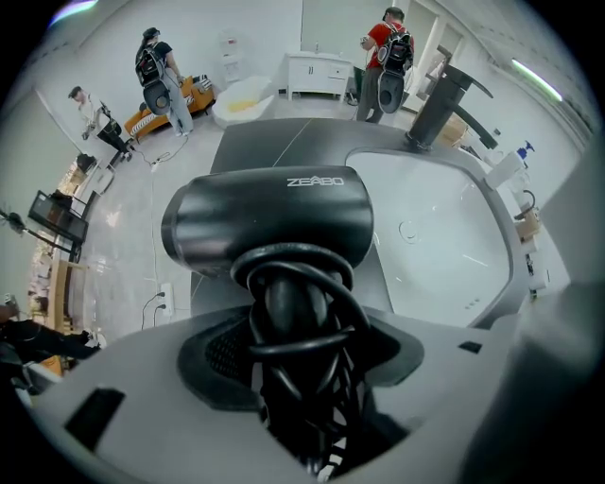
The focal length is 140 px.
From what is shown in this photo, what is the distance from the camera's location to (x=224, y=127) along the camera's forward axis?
1333mm

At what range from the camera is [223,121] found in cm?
126.1

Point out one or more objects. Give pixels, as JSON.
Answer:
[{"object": "black sink counter", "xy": [254, 142]}, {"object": "black hair dryer", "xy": [275, 222]}, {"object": "white basin", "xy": [444, 236]}]

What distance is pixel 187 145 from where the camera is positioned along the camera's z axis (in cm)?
129.8
